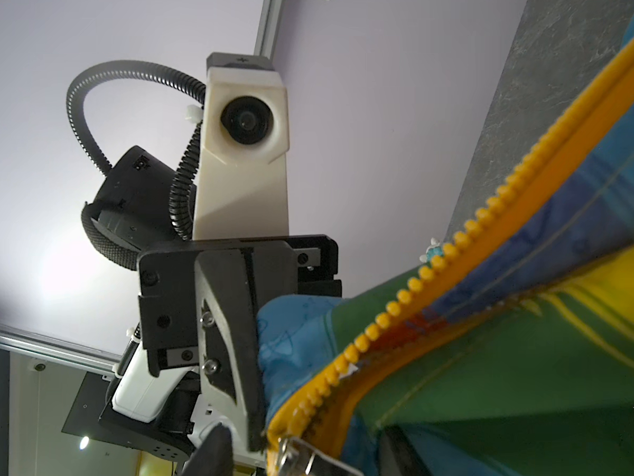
[request] How far away from the viewer does the metal zipper slider at (300, 459) sit? Report lengths in centimeters. Round it. Digits only.
[reply] 9
